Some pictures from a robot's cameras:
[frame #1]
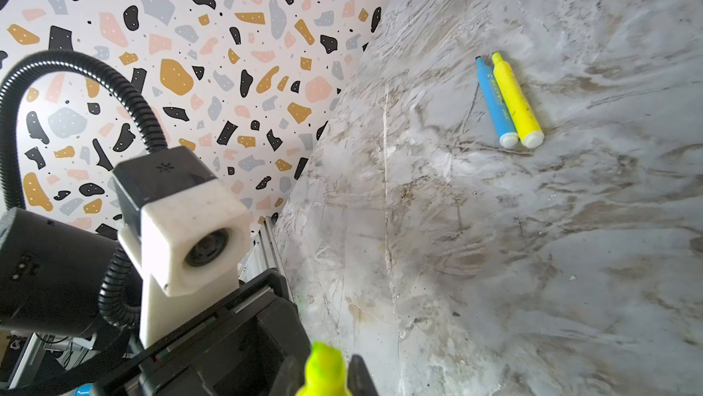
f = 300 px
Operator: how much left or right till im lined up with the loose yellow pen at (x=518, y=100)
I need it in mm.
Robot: right: 177 millimetres
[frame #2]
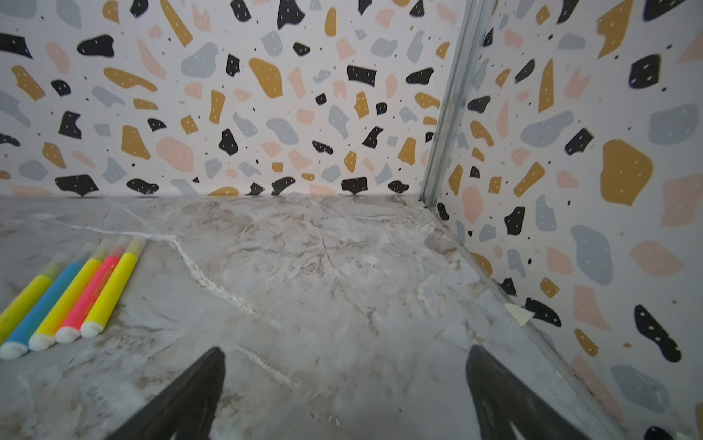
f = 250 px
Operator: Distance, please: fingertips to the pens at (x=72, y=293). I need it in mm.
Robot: ~307 millimetres
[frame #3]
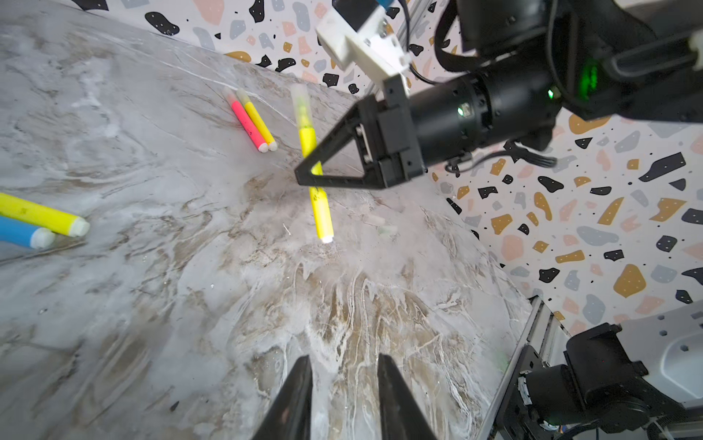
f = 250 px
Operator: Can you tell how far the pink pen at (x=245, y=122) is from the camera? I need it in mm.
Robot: ~382 millimetres
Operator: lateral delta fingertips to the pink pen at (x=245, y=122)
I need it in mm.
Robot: left: 153 millimetres
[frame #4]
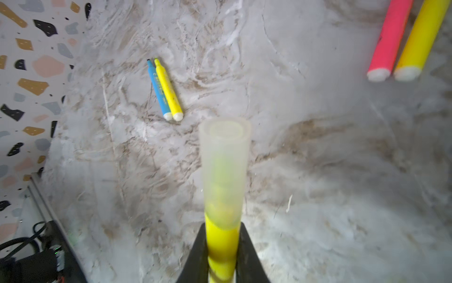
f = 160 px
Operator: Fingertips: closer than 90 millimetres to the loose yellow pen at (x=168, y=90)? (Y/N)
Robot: N
